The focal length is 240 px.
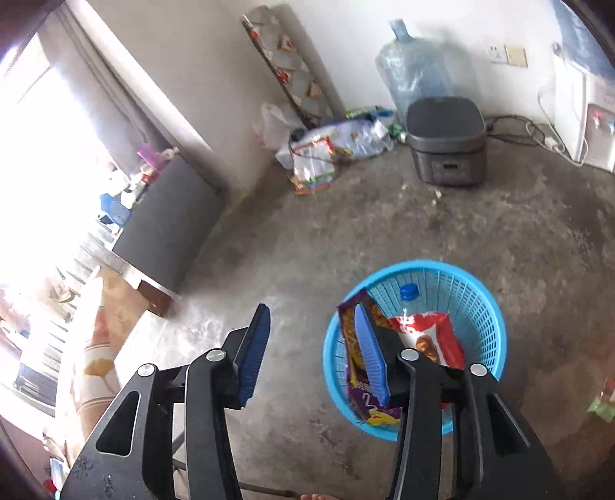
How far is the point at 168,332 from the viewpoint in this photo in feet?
2.937

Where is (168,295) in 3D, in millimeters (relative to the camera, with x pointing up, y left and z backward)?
(-218, 754, -1013)

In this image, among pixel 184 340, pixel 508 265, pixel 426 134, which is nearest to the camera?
pixel 508 265

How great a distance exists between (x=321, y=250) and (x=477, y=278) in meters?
0.469

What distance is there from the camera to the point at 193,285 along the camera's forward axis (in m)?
0.986

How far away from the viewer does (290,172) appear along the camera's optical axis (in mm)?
1100

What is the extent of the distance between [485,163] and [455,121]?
0.172m

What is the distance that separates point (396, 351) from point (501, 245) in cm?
60.1

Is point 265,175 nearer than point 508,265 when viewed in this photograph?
No

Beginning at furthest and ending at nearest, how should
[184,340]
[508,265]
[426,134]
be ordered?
[184,340], [426,134], [508,265]

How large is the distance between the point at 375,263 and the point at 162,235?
93.2cm

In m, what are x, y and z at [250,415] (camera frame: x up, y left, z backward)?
(-0.463, 0.187, -0.534)

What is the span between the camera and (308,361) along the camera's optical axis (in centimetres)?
56.1

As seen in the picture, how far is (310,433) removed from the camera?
44.9 cm

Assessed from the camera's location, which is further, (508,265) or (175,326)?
(175,326)

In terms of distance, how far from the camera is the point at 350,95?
104.5 cm

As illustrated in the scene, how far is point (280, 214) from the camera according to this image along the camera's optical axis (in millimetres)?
950

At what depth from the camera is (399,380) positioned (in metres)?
0.065

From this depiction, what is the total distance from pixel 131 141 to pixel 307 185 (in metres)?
1.071

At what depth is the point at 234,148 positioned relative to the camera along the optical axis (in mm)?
1062

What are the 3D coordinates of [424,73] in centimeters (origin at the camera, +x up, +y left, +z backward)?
(64.0, -38.6, -58.7)

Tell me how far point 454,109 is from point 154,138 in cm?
144.7
